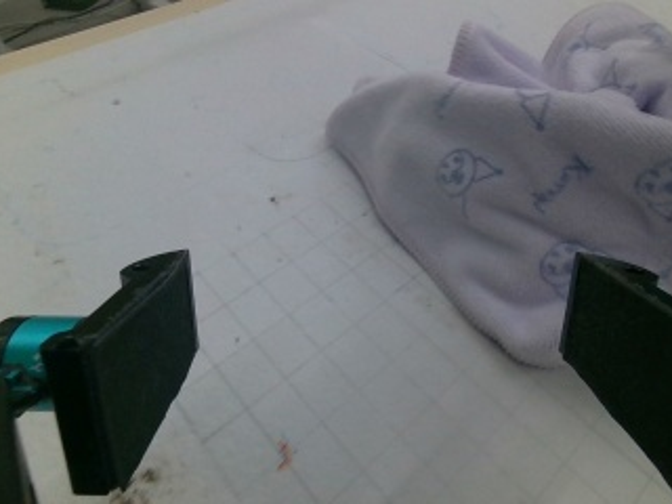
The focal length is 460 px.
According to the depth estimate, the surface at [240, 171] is 10.8 inches from the camera.
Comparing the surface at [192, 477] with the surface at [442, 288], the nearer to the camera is the surface at [192, 477].
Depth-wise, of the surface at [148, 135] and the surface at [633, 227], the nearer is the surface at [633, 227].
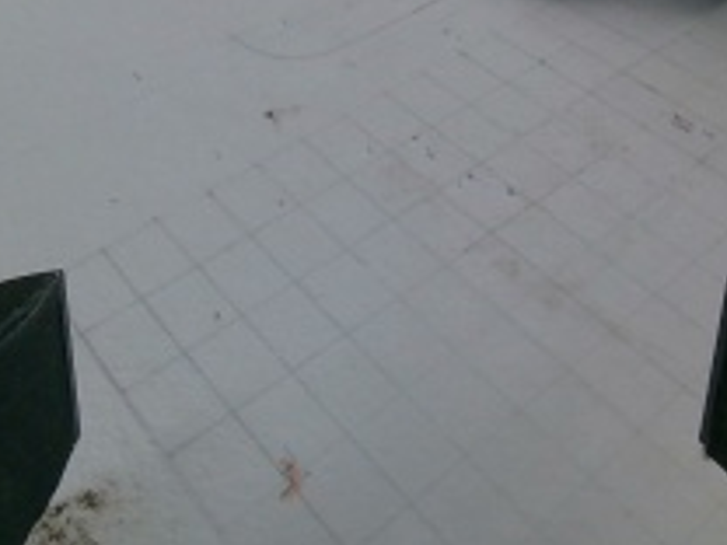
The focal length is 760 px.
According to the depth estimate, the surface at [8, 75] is 11.1 inches from the camera.
